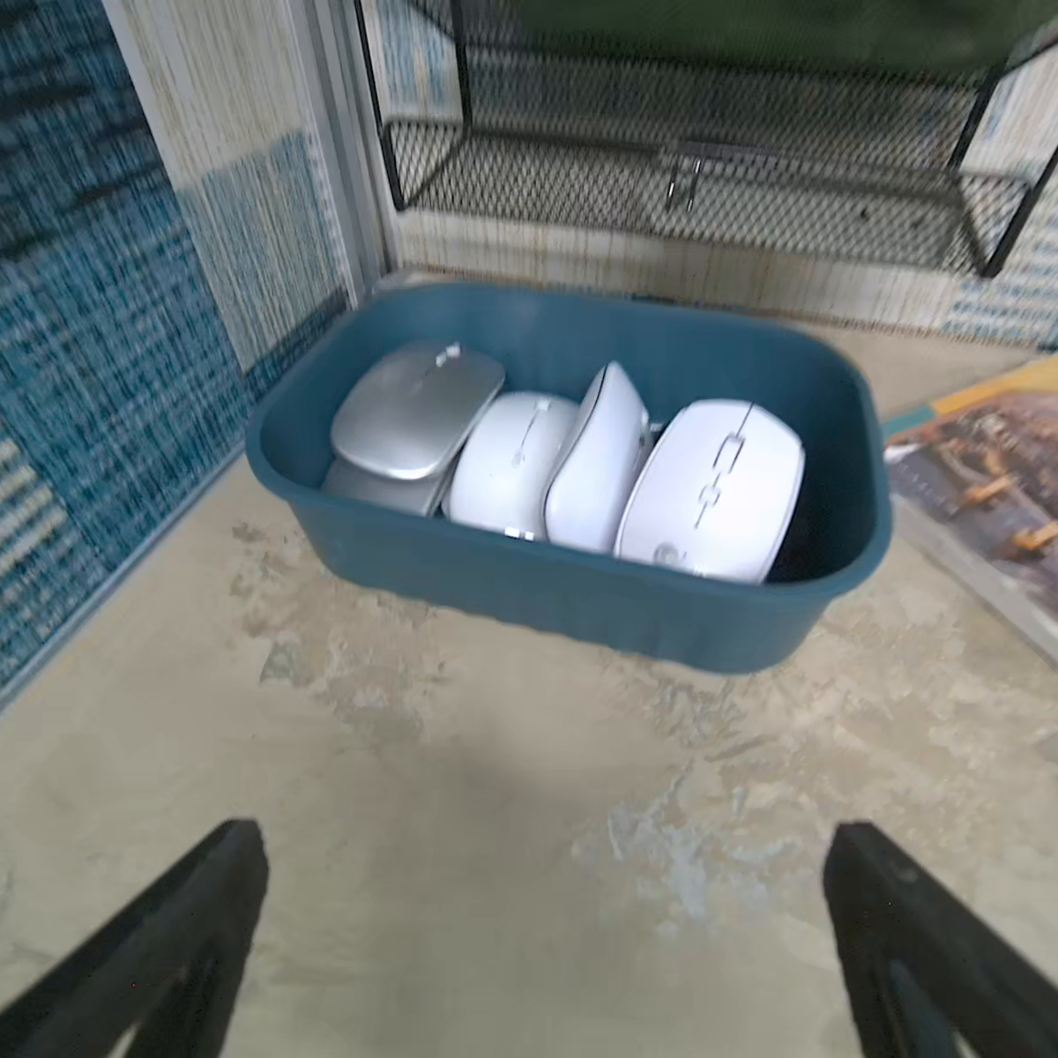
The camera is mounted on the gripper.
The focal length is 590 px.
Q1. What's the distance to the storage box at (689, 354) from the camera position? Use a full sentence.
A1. Looking through the camera, the storage box at (689, 354) is about 30.2 centimetres away.

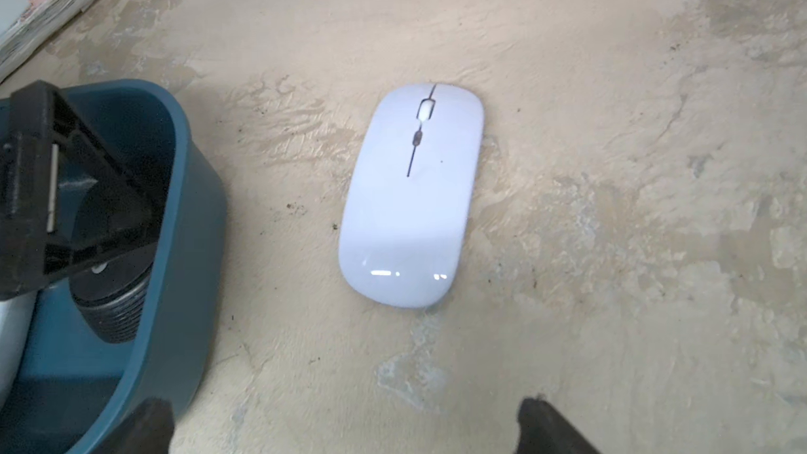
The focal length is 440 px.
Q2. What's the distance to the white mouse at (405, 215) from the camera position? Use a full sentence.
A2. Looking through the camera, the white mouse at (405, 215) is about 20.0 centimetres away.

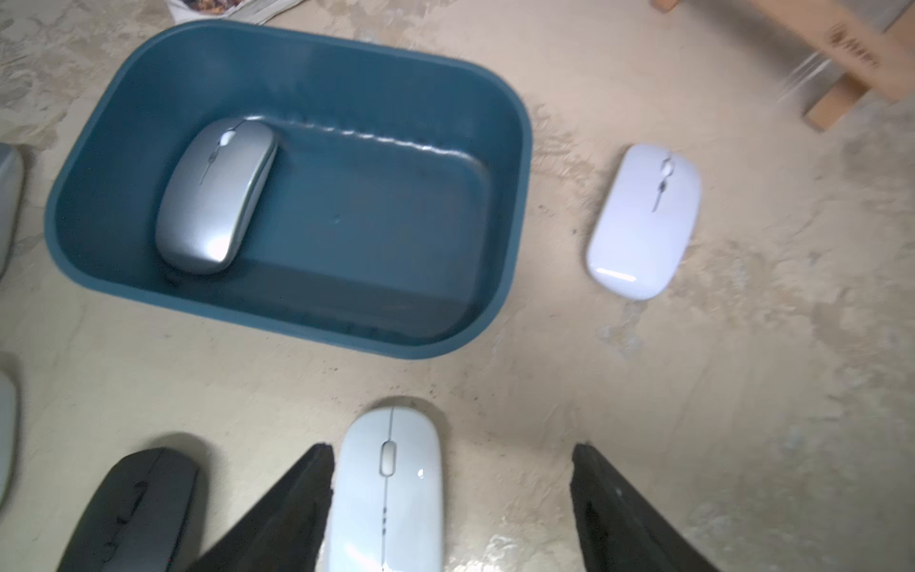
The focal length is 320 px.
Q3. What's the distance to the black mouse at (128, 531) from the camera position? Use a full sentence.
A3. Looking through the camera, the black mouse at (128, 531) is about 16.6 centimetres away.

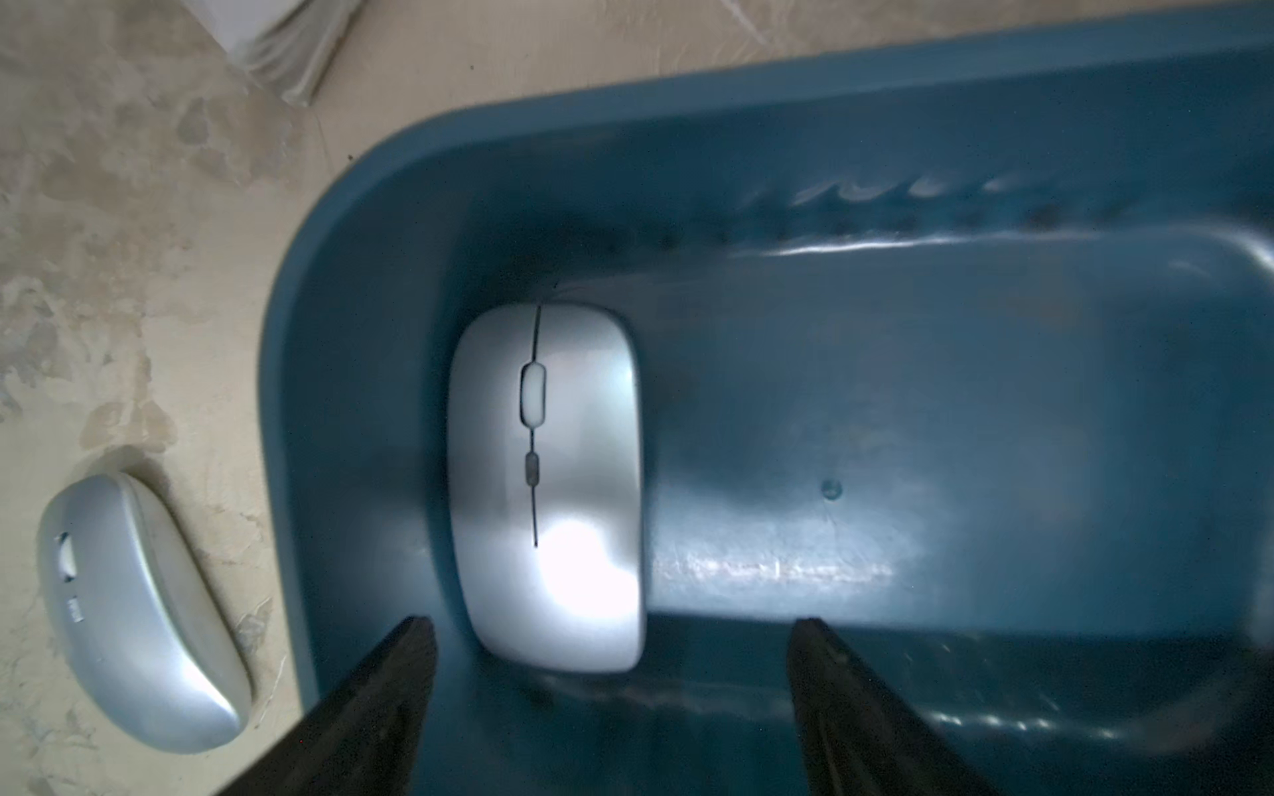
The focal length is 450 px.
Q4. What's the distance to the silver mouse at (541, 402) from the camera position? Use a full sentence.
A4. Looking through the camera, the silver mouse at (541, 402) is about 11.5 centimetres away.

